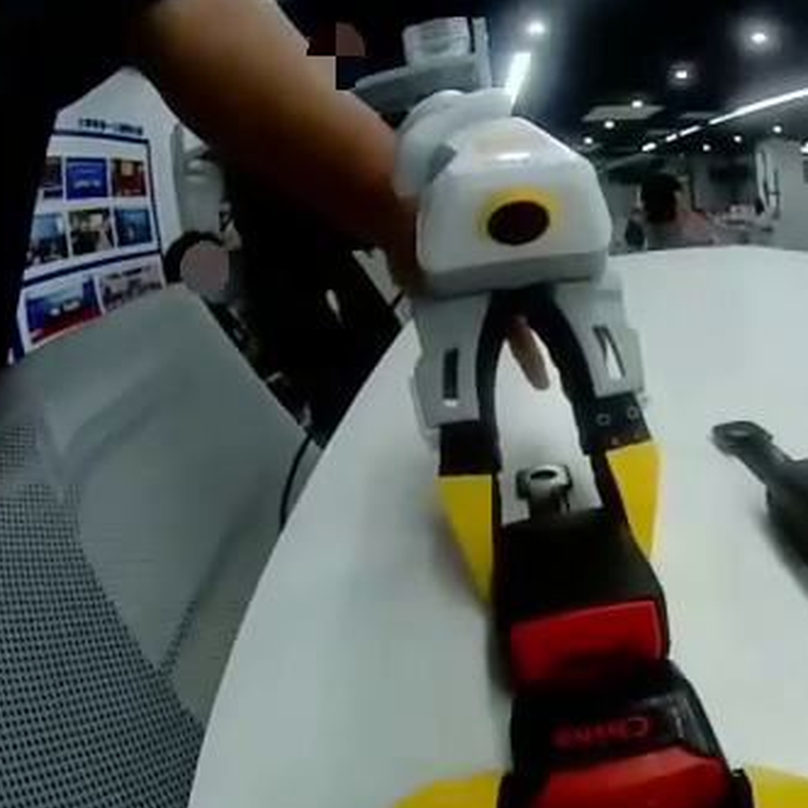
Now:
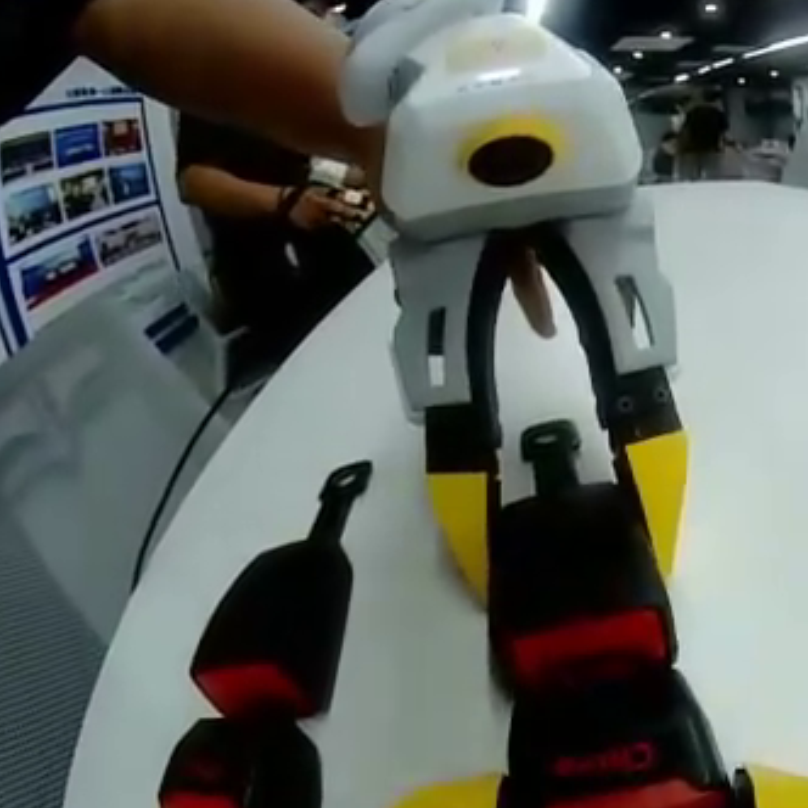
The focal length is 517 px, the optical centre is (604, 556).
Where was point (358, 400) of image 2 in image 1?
hidden
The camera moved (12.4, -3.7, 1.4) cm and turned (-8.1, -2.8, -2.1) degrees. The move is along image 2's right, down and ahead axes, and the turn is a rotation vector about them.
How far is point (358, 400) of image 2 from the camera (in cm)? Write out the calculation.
Match in image 1: hidden, so can't triangulate
Depth by eye: about 34.3 cm
